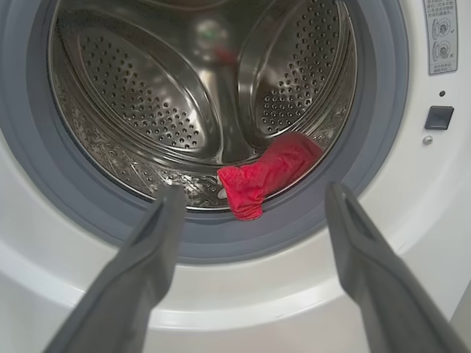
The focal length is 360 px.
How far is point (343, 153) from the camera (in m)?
0.345
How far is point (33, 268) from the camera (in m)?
0.327
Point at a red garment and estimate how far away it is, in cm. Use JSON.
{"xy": [252, 180], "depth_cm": 38.0}
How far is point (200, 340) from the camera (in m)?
0.380
